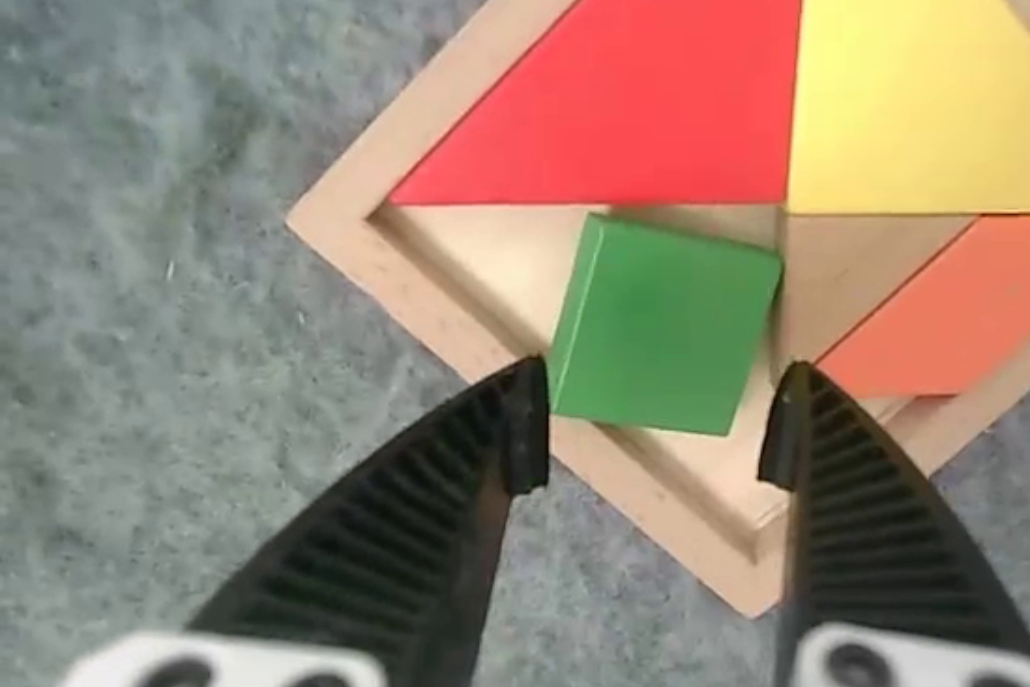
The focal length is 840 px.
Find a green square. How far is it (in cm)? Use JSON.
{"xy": [665, 326], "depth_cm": 15.2}
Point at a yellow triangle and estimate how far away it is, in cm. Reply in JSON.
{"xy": [937, 66], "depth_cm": 14.3}
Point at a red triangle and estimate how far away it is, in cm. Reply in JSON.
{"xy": [637, 66], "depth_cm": 13.9}
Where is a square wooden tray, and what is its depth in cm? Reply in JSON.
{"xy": [351, 221], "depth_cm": 14.4}
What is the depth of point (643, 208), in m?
0.15
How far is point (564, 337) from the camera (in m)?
0.15
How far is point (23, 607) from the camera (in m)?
0.17
